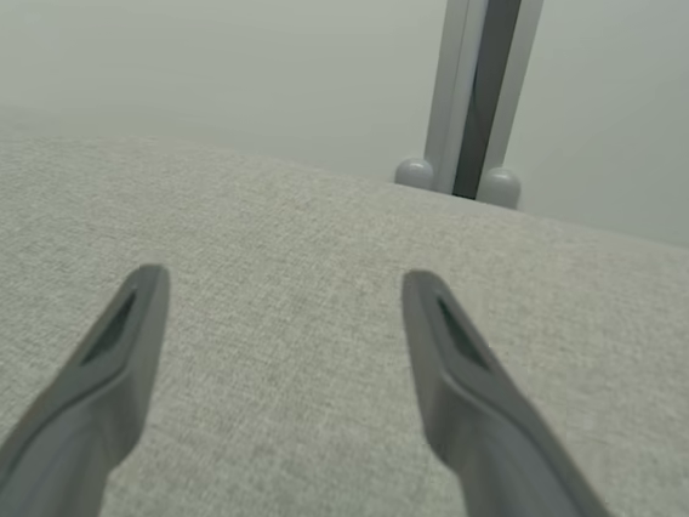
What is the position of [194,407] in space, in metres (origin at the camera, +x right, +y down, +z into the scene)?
(-0.038, 0.038, 0.150)

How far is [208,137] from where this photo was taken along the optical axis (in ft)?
2.216

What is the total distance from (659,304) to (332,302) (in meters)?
0.116

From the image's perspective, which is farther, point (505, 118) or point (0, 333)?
point (505, 118)

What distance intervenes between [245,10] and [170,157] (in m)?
0.345

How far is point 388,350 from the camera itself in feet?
0.580

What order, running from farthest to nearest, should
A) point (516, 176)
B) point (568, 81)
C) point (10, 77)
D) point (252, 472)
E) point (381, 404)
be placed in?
point (10, 77)
point (516, 176)
point (568, 81)
point (381, 404)
point (252, 472)

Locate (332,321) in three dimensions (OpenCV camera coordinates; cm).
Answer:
(-0.4, 2.0, 18.7)

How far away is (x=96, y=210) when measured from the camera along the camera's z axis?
236 millimetres

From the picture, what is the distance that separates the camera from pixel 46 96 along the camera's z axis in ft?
2.358

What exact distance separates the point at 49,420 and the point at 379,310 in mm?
131

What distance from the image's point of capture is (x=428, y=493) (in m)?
0.136

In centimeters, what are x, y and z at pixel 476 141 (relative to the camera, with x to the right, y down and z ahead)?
(13.0, -11.8, 60.9)

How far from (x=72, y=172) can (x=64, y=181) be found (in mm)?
11

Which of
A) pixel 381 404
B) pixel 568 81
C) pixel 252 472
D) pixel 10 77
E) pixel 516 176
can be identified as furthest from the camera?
pixel 10 77

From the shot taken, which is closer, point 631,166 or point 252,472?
point 252,472

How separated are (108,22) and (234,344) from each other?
0.601 meters

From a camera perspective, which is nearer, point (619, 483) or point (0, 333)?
point (619, 483)

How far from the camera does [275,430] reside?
14.6 centimetres

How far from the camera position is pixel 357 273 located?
8.36 inches

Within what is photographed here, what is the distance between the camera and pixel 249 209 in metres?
0.253

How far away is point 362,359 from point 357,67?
467mm

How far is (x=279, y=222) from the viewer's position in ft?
0.796
